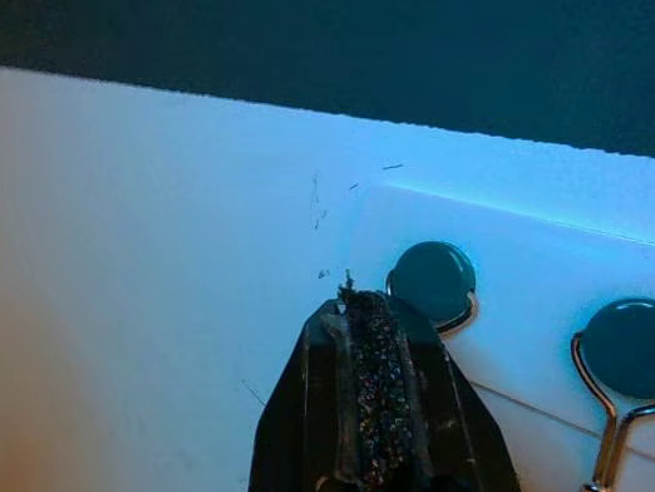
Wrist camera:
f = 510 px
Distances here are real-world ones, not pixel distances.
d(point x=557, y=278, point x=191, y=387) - 0.114 meters
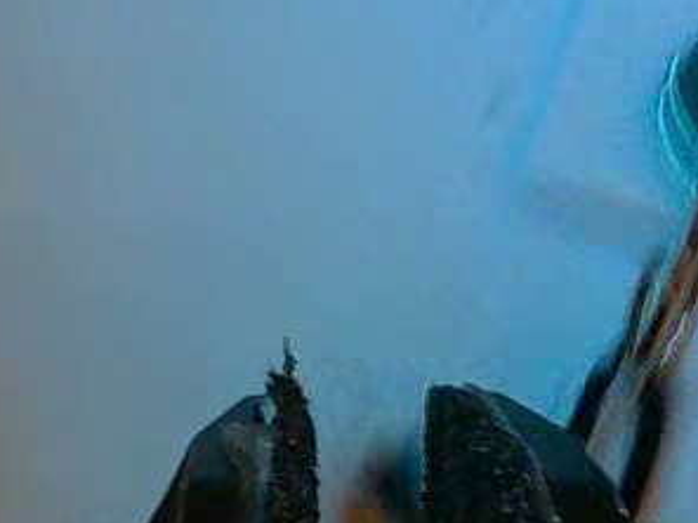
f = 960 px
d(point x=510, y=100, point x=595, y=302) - 0.030 meters
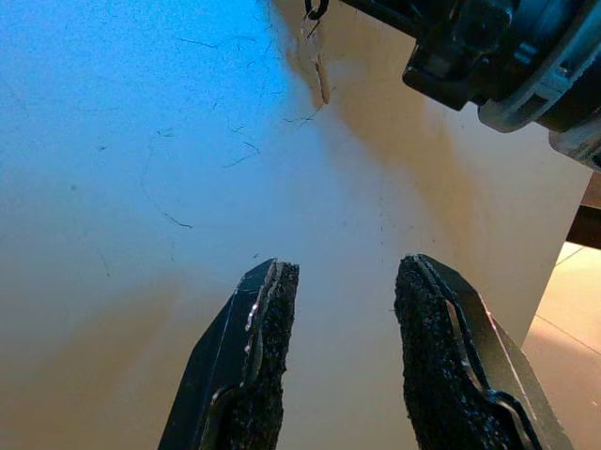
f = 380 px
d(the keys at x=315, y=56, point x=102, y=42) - 0.091 meters
